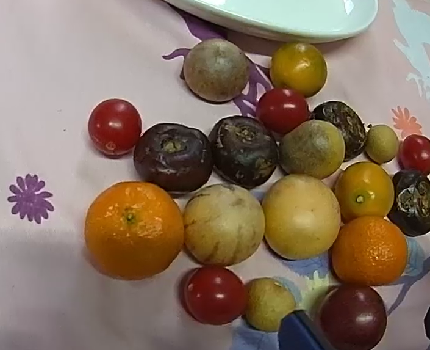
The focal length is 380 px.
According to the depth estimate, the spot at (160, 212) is 16.2 centimetres from the camera.
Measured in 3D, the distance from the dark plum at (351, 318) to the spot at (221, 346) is 6.9 centimetres.
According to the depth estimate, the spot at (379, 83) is 29.6 centimetres from the camera.
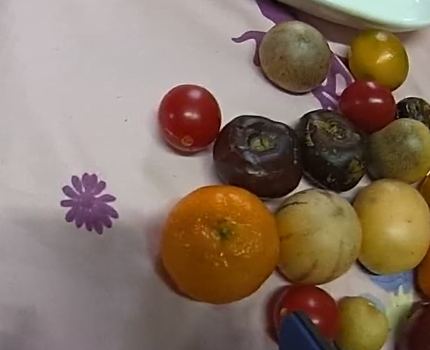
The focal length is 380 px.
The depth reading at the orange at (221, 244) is 12.8 centimetres.
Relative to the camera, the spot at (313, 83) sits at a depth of 19.7 centimetres.
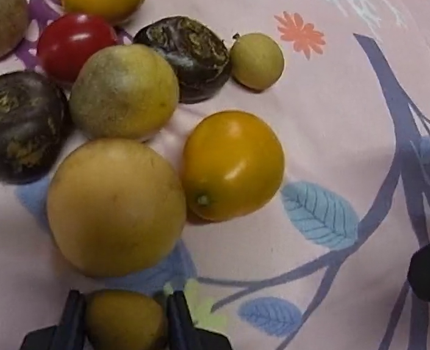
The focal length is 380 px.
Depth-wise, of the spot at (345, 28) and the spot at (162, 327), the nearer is the spot at (162, 327).
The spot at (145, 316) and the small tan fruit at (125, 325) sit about 0.7 centimetres from each other.
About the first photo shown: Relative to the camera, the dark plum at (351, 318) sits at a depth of 17.3 centimetres.
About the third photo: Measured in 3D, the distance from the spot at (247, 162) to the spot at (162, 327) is 6.0 centimetres.
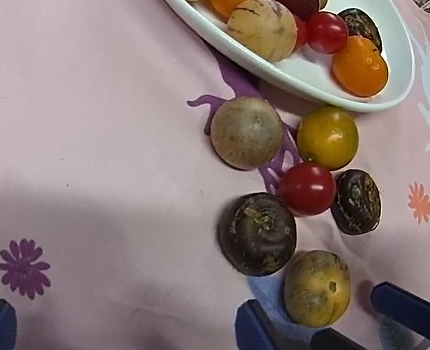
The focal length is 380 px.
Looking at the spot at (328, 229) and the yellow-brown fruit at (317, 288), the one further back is the spot at (328, 229).
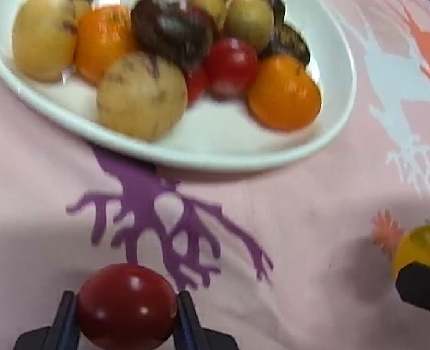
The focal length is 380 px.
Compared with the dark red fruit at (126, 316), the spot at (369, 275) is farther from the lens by 11.5 centimetres.
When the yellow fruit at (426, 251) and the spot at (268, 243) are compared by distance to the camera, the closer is the yellow fruit at (426, 251).
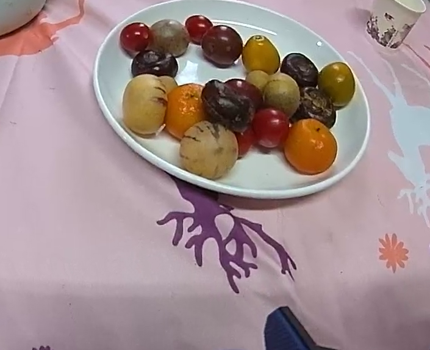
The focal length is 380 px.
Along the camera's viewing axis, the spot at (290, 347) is 9.7 centimetres out.
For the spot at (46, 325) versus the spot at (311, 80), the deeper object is the spot at (311, 80).
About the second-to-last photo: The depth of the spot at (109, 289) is 10.4 centimetres.
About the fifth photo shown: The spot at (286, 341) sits 17.8 centimetres from the camera.
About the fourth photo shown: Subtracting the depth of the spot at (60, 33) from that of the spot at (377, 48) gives 8.0 centimetres.
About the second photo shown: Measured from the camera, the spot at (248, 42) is 21.8 centimetres away.
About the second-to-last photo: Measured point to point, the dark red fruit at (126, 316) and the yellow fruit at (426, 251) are 13.8 centimetres apart.
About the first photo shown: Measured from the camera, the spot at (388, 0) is 36.9 centimetres away.
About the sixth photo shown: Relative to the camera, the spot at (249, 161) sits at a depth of 30.7 centimetres.
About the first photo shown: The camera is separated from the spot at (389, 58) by 31.8 centimetres.
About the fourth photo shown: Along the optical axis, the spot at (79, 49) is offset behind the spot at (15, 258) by 5.2 centimetres.
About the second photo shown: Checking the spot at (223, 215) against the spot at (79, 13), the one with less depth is the spot at (223, 215).
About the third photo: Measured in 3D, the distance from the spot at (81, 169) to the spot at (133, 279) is 4.5 centimetres.
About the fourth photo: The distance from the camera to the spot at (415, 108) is 32.0 centimetres.
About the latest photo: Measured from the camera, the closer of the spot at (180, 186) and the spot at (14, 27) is the spot at (180, 186).
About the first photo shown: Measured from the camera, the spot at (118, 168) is 20.1 centimetres away.
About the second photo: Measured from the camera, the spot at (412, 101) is 20.6 centimetres away.
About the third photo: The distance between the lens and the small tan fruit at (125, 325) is 10.2 centimetres.
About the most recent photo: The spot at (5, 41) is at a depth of 35.5 centimetres.
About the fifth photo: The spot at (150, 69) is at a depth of 15.7 centimetres.
